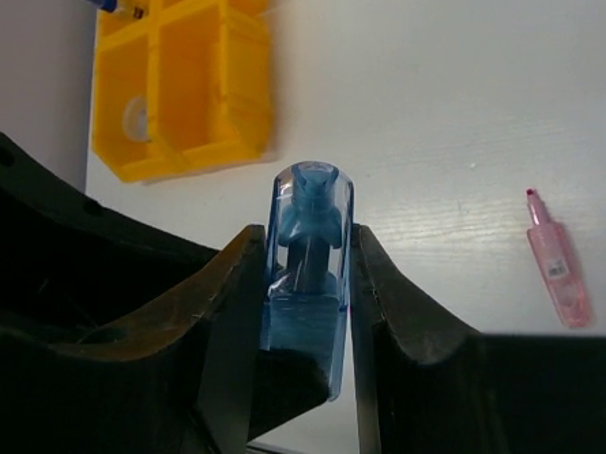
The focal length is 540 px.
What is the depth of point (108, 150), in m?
0.693
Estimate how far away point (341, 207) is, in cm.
14.9
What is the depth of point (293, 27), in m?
0.621
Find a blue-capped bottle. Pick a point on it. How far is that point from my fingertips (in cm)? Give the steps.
Where the fingertips would meet: pixel (306, 239), depth ≈ 14.9 cm
Blue-capped bottle: pixel (311, 209), depth ≈ 14.8 cm
Ahead = object depth - fingertip depth = 14.8 - 14.9 = -0.1 cm
Right of the fingertips ≈ 0.1 cm
Down from the fingertips ≈ -0.8 cm
Distance = √(ahead² + right² + down²) = √((-0.1)² + 0.1² + (-0.8)²) = 0.8 cm
